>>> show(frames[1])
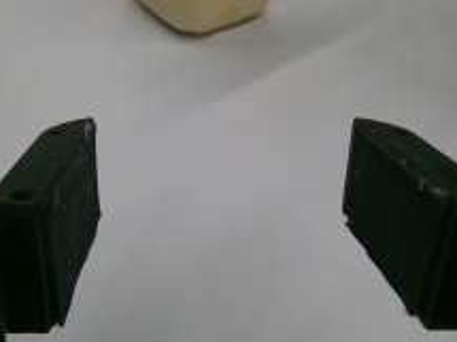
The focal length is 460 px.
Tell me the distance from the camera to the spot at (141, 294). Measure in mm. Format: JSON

{"result_mm": 180}

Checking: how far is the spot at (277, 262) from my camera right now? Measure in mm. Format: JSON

{"result_mm": 199}

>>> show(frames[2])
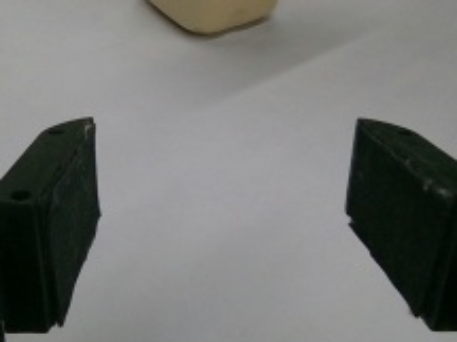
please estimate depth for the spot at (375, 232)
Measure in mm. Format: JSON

{"result_mm": 103}

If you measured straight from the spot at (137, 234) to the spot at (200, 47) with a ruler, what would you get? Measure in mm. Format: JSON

{"result_mm": 151}

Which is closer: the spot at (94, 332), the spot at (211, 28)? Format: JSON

{"result": "spot at (94, 332)"}

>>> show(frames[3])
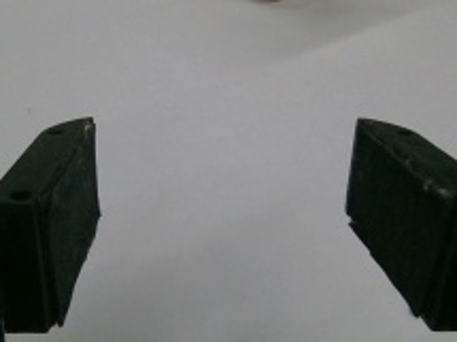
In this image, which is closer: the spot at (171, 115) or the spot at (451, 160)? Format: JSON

{"result": "spot at (451, 160)"}

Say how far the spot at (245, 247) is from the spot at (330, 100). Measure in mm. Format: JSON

{"result_mm": 108}

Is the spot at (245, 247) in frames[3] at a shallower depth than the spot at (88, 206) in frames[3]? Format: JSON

{"result": false}

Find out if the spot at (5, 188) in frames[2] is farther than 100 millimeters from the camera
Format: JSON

{"result": false}

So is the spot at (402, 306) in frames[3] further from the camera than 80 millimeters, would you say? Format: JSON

{"result": true}

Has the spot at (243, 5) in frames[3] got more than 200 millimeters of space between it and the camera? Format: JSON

{"result": true}

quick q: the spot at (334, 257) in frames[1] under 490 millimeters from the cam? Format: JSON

{"result": true}

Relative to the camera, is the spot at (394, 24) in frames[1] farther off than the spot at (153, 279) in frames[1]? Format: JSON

{"result": true}

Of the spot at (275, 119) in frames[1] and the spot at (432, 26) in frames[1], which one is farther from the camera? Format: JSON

{"result": "spot at (432, 26) in frames[1]"}

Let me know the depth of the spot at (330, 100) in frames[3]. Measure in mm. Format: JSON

{"result_mm": 251}

